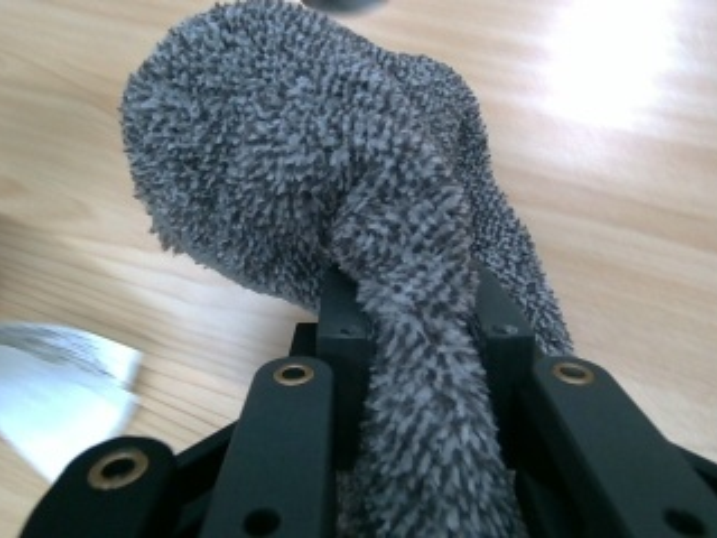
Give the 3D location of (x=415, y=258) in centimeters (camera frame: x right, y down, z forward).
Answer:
(1.0, -0.2, 8.1)

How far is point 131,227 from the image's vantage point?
19.1 cm

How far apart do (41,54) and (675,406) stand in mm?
314

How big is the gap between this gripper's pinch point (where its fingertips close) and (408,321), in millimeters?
37

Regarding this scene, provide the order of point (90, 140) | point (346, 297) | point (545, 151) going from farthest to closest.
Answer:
point (90, 140), point (545, 151), point (346, 297)

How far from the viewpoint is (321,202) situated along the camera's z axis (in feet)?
0.29

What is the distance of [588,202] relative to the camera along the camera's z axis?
6.95 inches

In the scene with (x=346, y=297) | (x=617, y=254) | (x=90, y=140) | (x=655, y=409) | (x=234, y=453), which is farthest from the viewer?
(x=90, y=140)

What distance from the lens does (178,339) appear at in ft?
0.55

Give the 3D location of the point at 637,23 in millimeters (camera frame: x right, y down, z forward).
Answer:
(126, -111, 217)

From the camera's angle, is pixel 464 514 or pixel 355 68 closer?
pixel 464 514

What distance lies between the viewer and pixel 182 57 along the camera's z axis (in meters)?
0.09

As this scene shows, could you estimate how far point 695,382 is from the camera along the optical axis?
5.68 inches

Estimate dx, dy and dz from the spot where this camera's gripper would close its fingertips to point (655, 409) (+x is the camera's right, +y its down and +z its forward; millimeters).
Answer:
(78, 35, 30)

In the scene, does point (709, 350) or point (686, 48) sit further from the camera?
point (686, 48)

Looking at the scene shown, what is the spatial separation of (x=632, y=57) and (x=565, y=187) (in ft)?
0.26

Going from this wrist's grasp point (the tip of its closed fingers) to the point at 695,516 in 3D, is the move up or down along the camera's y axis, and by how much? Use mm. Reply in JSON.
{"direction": "down", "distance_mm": 18}

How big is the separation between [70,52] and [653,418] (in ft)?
0.97

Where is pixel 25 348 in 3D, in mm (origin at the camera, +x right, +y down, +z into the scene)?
(-110, 26, 162)

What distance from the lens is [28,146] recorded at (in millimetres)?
217

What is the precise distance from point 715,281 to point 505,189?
0.07 m

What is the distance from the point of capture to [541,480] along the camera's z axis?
6.6 cm

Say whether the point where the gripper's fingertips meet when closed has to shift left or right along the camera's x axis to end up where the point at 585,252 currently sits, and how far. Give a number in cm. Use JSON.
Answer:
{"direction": "right", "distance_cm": 6.9}

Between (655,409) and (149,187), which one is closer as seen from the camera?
(149,187)

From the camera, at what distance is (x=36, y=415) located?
0.16 metres

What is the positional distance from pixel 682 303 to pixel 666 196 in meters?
0.04
